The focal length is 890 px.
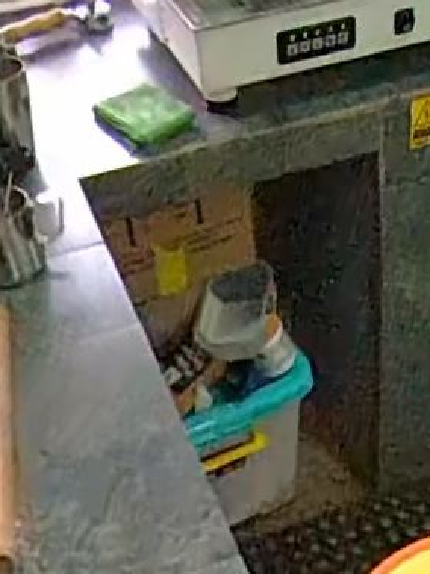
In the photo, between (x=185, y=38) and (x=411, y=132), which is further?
(x=411, y=132)

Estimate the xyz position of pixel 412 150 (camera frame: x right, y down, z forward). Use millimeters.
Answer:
(323, -222, 1432)

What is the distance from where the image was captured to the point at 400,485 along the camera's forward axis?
204.8 cm

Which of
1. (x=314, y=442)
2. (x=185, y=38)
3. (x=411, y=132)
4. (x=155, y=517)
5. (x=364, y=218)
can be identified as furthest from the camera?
(x=314, y=442)

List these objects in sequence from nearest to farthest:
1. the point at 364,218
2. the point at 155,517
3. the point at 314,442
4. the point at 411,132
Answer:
the point at 155,517 < the point at 411,132 < the point at 364,218 < the point at 314,442

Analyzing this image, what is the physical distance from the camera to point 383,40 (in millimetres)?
1290

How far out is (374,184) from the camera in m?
1.490

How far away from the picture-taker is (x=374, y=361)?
74.40 inches

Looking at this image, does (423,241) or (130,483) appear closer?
(130,483)

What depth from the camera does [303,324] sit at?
1.704m

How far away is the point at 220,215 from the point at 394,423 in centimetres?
78.1

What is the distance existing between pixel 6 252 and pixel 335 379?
38.70 inches

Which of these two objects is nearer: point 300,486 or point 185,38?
point 185,38

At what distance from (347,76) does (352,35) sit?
64 mm

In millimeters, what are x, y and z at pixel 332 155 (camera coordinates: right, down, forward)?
(185, -207, 1388)

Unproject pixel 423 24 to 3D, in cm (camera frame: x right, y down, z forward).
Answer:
(31.3, -39.3, 129.8)

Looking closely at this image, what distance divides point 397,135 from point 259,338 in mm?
474

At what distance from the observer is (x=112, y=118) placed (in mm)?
1286

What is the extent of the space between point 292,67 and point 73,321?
1.689 feet

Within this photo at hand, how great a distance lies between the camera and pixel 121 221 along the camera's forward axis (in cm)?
139.8

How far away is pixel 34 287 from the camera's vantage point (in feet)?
3.394

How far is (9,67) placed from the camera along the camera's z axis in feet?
3.920

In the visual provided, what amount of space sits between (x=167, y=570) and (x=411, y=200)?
3.281 feet
